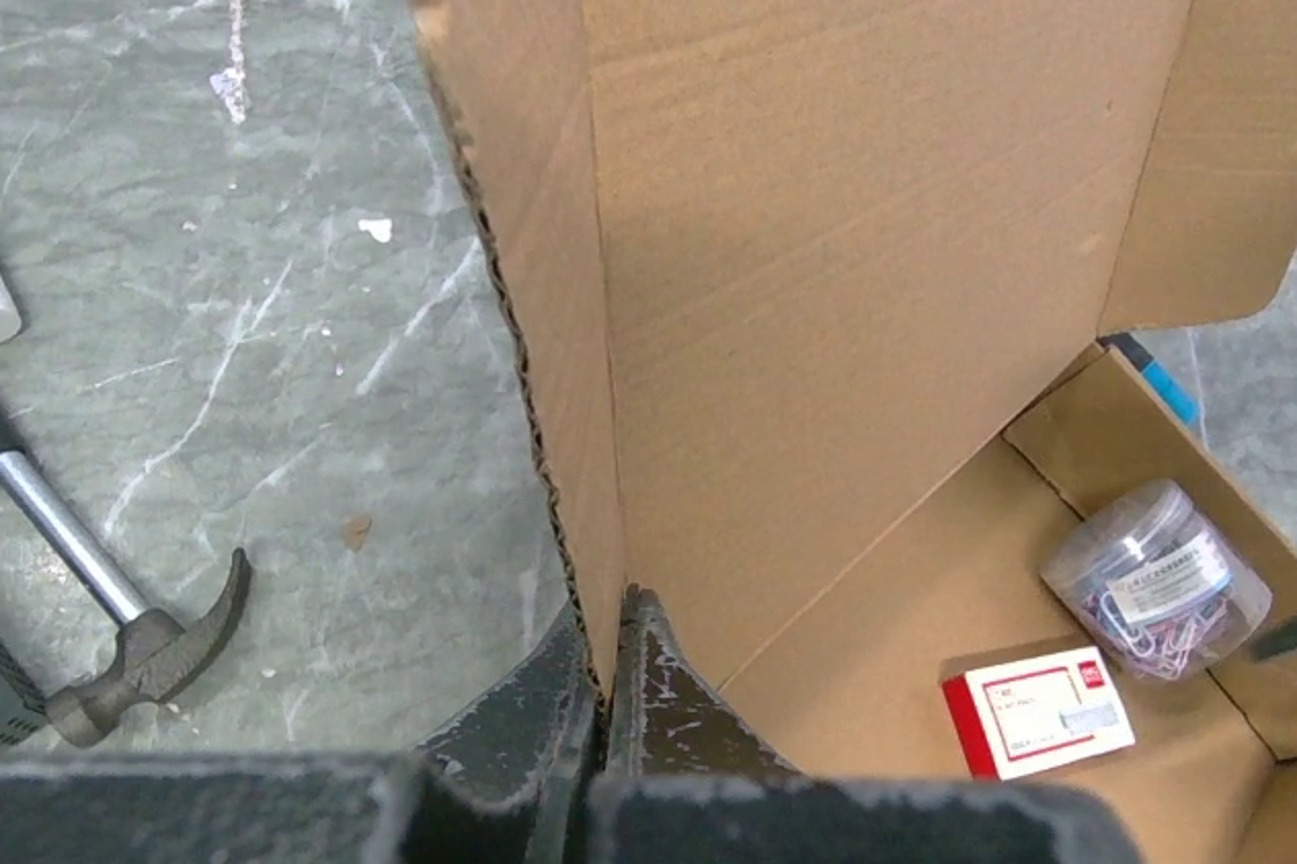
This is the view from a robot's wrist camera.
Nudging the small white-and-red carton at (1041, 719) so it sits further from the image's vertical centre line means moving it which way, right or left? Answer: right
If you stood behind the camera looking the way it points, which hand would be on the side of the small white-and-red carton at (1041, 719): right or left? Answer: right
